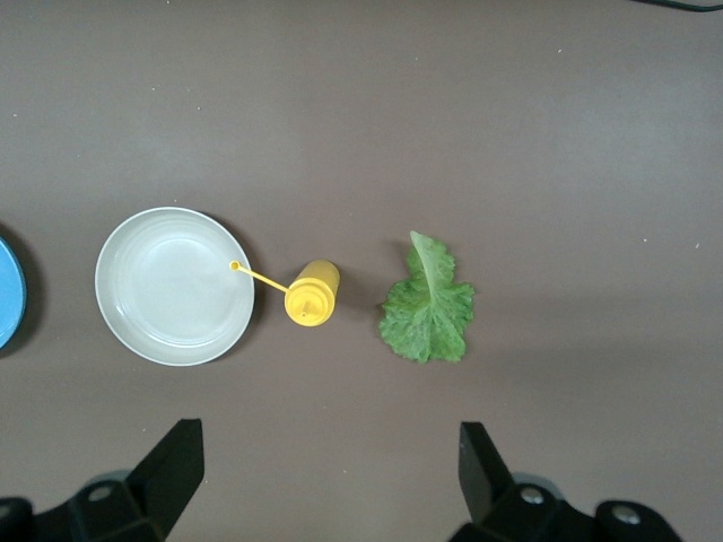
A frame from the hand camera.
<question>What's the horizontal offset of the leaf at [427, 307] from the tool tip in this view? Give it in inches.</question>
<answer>Right 3.6 in.</answer>
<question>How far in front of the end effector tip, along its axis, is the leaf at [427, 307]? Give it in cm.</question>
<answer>36.4 cm.</answer>
